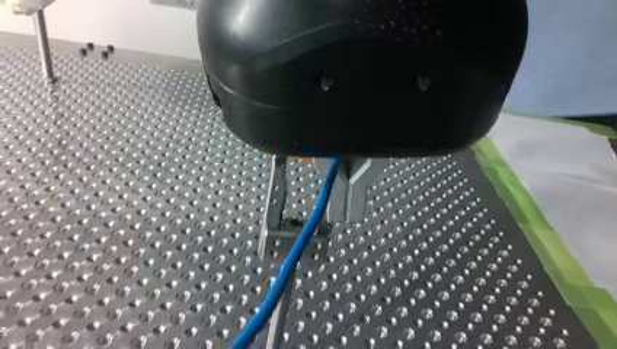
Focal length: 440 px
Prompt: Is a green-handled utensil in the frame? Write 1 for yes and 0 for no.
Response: 0

